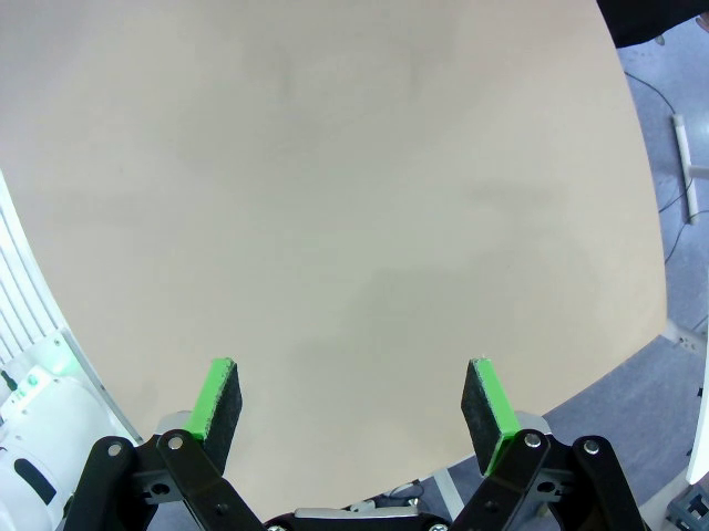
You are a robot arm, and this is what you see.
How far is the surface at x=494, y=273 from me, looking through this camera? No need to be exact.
Approximately 34 centimeters.
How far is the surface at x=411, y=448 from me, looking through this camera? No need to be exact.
Approximately 38 centimeters.
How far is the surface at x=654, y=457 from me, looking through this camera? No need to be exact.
Approximately 175 centimeters.
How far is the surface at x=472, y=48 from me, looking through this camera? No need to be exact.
Approximately 29 centimeters.
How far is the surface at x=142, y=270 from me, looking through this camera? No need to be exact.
Approximately 30 centimeters.
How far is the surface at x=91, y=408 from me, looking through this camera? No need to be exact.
Approximately 43 centimeters.
